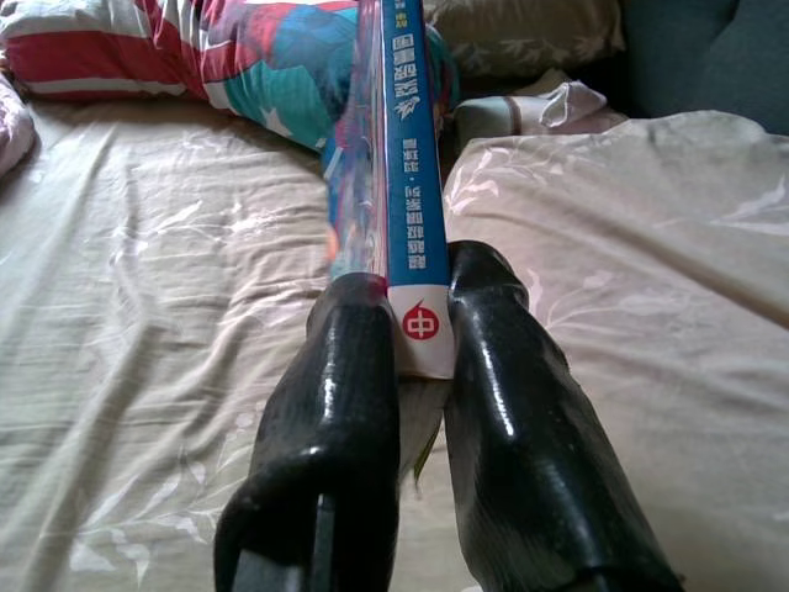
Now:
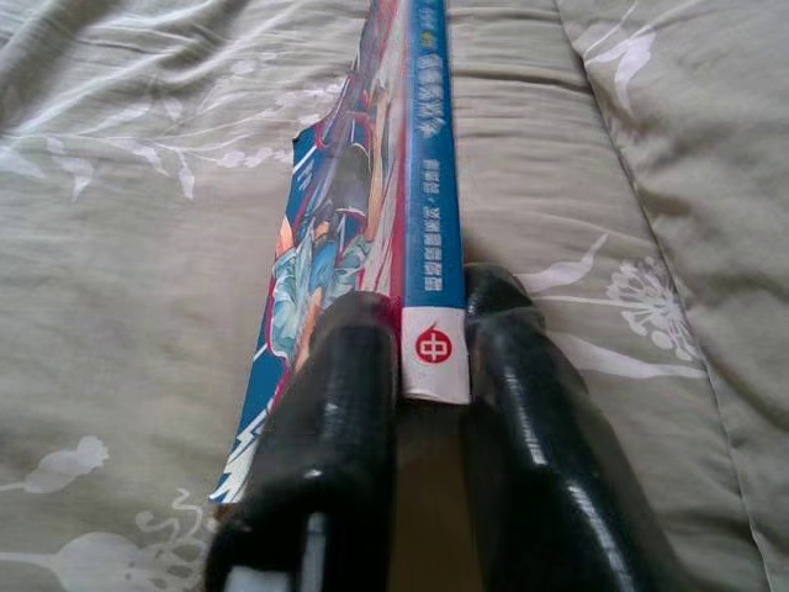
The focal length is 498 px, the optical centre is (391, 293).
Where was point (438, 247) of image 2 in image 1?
moved
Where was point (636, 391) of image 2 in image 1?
out of view
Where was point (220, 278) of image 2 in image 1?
out of view
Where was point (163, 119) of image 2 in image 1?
[192, 486]
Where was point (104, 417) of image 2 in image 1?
out of view
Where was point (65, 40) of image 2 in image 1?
[113, 426]
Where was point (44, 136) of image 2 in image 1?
[107, 525]
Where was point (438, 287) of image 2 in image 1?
moved
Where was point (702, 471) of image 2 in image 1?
out of view
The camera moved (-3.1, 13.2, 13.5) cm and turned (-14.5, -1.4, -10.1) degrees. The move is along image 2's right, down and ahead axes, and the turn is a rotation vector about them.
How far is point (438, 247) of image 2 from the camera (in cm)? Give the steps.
Match in image 1: it moved, so can't triangulate
Estimated depth ≈ 8.9 cm
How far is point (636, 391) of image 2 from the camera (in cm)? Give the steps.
Match in image 1: out of view, so can't triangulate
Estimated depth ≈ 21.8 cm
